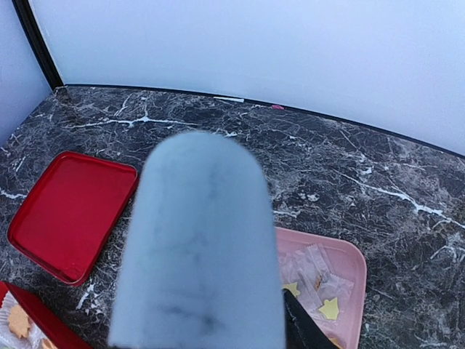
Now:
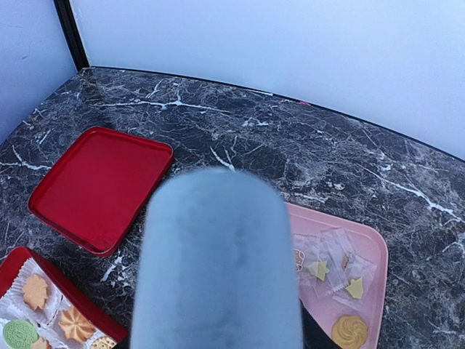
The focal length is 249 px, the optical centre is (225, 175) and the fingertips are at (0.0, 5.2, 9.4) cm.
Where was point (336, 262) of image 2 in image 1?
[307, 283]
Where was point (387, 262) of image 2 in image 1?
[366, 278]
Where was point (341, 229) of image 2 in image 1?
[314, 245]
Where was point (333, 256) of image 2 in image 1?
[304, 276]
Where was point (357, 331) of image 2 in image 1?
out of view
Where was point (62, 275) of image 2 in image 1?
[42, 304]
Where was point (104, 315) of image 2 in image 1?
[82, 342]
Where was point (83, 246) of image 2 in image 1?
[57, 275]
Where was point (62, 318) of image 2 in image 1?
[43, 346]
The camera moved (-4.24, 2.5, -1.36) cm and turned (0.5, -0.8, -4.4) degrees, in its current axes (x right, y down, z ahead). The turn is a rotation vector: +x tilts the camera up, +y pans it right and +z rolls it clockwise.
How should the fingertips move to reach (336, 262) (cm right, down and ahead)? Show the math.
In image 1: (307, 283)
Lens distortion: too large to triangulate
Depth ≈ 25.1 cm
Right of the camera ≈ 12.4 cm
Down from the camera ≈ 9.9 cm
From the fingertips = (right, down, depth) - fingertips = (12.4, 9.9, 25.1) - (0.0, 5.2, 9.4) = (12.4, 4.7, 15.7) cm
Between the fingers? no
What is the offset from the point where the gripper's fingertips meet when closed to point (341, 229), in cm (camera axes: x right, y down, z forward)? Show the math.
In image 1: (314, 245)
Lens distortion: too large to triangulate
Depth ≈ 27.5 cm
Right of the camera ≈ 14.1 cm
Down from the camera ≈ 6.6 cm
From the fingertips = (right, down, depth) - fingertips = (14.1, 6.6, 27.5) - (0.0, 5.2, 9.4) = (14.1, 1.4, 18.1) cm
Between the fingers? no
